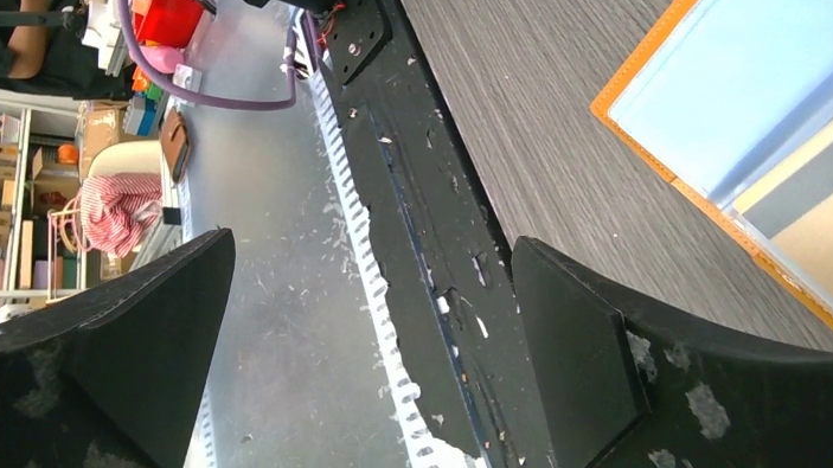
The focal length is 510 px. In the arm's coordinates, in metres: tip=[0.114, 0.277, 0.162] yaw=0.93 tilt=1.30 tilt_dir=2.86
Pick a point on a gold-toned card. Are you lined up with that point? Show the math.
Gold-toned card: pixel (827, 237)
Where the gripper would land if it went straight down: (625, 269)
Gap right in the image ≈ 0.078 m
Gap up in the image ≈ 0.006 m
Image right, in the arm's axes = (cos(yaw), sin(yaw)) = (cos(0.93), sin(0.93)) = (0.598, 0.802)
Image up, in the arm's axes = (-sin(yaw), cos(yaw)) = (-0.802, 0.598)
Move = gap right × image right + gap up × image up = 0.078 × (0.598, 0.802) + 0.006 × (-0.802, 0.598) = (0.042, 0.066) m
New position = tip + move = (0.114, 0.277) + (0.042, 0.066) = (0.156, 0.343) m
Distance to move = √(0.042² + 0.066²) = 0.078 m
Lined up (within 0.02 m)? 0.078 ≥ 0.02, so no
